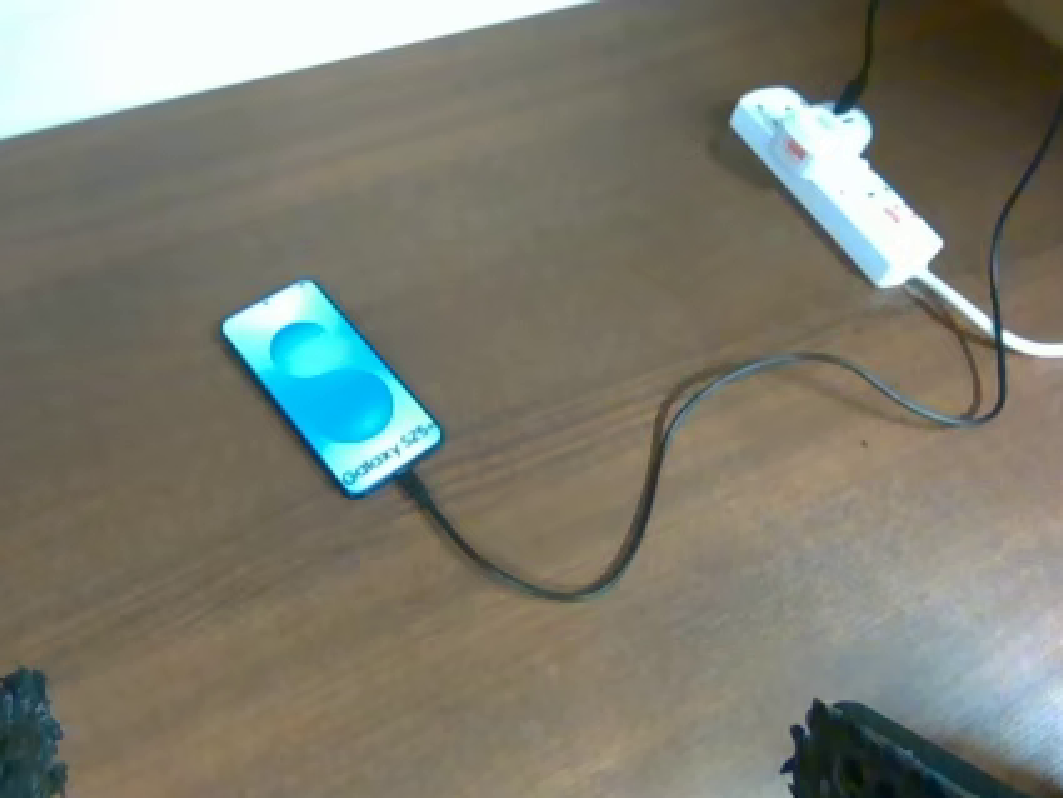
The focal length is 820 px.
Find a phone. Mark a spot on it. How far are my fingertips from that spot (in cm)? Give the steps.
Where the fingertips would meet: at (433, 739), depth ≈ 9.5 cm
Phone: at (366, 426), depth ≈ 51.5 cm
Ahead = object depth - fingertip depth = 51.5 - 9.5 = 42.0 cm
Right of the fingertips ≈ -4.7 cm
Down from the fingertips ≈ -5.0 cm
Distance = √(ahead² + right² + down²) = √(42.0² + (-4.7)² + (-5.0)²) = 42.6 cm
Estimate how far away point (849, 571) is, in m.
0.511
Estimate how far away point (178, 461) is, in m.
0.497
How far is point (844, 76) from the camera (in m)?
0.766
